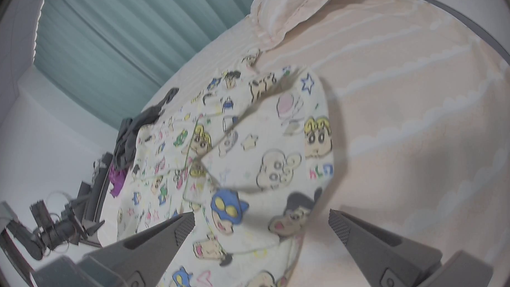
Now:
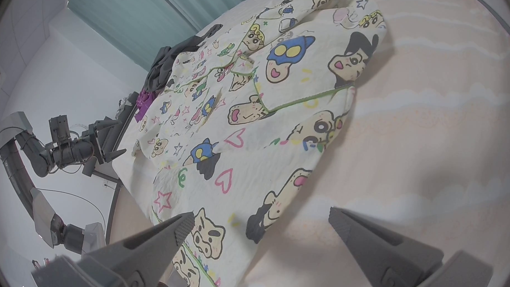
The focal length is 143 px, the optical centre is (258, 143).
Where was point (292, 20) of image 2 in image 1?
[234, 118]
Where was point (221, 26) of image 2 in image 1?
[177, 90]
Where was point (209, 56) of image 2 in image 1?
[167, 139]
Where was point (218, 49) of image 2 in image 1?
[174, 133]
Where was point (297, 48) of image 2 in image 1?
[234, 209]
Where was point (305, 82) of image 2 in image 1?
[248, 240]
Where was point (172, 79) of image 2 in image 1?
[137, 164]
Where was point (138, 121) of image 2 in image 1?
[114, 197]
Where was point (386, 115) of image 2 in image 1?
[326, 265]
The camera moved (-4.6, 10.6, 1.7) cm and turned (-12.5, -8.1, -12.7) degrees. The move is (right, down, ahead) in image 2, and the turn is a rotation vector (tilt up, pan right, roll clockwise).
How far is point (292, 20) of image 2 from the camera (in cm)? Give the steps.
Match in image 1: (234, 118)
Lens distortion: too large to triangulate
Estimated depth: about 17.3 cm
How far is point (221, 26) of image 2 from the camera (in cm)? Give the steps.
Match in image 1: (177, 90)
Lens distortion: too large to triangulate
Estimated depth: about 55.1 cm
